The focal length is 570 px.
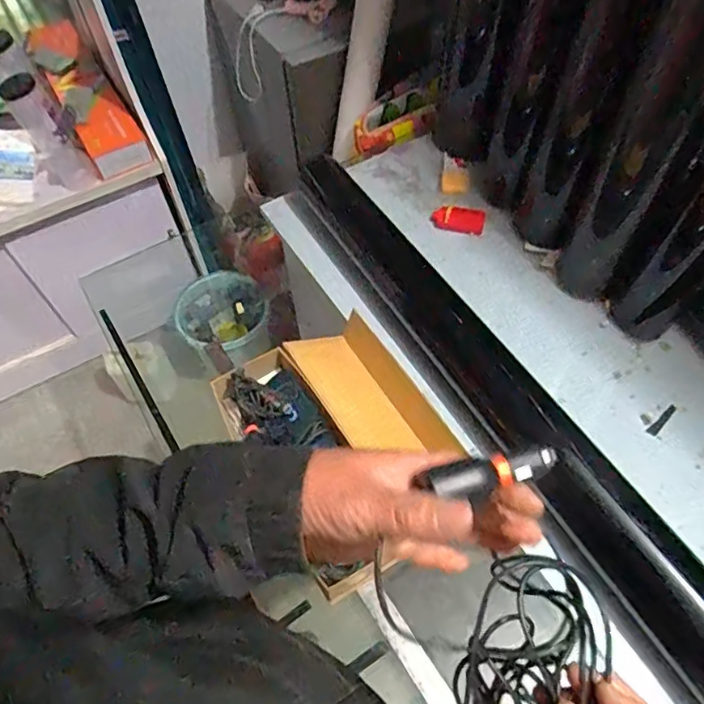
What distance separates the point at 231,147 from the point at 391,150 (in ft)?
2.24

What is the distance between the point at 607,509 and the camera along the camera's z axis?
850 mm

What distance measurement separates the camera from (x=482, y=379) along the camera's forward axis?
3.221 ft

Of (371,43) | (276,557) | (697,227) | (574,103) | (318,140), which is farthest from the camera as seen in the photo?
(318,140)

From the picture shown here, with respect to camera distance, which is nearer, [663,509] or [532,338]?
[663,509]

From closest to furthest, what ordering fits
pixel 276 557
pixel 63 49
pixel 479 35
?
pixel 276 557 < pixel 479 35 < pixel 63 49

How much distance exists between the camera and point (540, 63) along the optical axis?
3.067ft

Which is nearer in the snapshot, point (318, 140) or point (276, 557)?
point (276, 557)

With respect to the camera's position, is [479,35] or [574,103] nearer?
[574,103]

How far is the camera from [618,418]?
2.874 ft

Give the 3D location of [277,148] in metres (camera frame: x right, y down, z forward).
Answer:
(-0.222, -0.609, 1.709)

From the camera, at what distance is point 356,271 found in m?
1.10

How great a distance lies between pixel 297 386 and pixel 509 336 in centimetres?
38.5

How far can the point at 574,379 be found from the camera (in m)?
0.92

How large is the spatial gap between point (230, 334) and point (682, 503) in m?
1.15

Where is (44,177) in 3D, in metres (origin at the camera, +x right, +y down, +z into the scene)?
(-0.737, -0.418, 1.371)

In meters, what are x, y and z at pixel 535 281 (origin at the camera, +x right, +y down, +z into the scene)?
(0.326, -0.126, 1.016)

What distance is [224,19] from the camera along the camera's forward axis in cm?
138.1

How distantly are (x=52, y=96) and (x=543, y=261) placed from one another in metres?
1.27

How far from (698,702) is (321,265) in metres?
0.89

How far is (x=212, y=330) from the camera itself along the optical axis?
5.163ft

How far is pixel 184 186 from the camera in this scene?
1.82 m

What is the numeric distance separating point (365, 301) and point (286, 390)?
12.91 inches
